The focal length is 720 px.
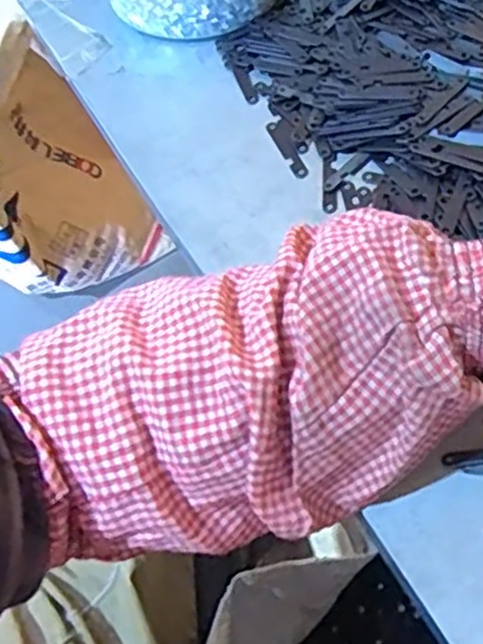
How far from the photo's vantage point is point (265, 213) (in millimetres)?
431

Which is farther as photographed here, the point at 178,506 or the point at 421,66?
the point at 421,66

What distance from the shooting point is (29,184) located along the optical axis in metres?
1.288

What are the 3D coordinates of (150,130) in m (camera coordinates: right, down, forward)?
(-0.060, -0.130, 0.479)

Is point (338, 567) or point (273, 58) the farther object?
point (338, 567)

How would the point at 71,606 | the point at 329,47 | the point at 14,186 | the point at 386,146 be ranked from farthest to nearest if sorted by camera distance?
the point at 14,186
the point at 71,606
the point at 329,47
the point at 386,146

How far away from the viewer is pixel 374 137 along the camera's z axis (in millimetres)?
427

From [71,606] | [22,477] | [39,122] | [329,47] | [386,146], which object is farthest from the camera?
[39,122]

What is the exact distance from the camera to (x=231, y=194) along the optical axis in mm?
440

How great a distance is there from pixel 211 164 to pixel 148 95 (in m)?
0.087

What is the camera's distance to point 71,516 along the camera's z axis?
33.2cm

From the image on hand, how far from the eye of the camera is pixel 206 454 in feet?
1.028

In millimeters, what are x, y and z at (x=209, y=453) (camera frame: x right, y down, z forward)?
(-11, 52, 312)

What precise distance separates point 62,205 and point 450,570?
113.4cm

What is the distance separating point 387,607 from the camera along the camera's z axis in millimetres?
736

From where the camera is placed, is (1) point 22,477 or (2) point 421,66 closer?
(1) point 22,477

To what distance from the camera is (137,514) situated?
1.066ft

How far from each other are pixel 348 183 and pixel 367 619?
19.30 inches

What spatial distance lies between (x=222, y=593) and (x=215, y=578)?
0.012m

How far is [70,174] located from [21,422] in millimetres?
1088

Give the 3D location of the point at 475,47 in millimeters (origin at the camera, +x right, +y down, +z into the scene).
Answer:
(156, -184, 445)

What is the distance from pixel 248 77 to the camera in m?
0.485

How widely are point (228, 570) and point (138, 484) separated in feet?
0.924
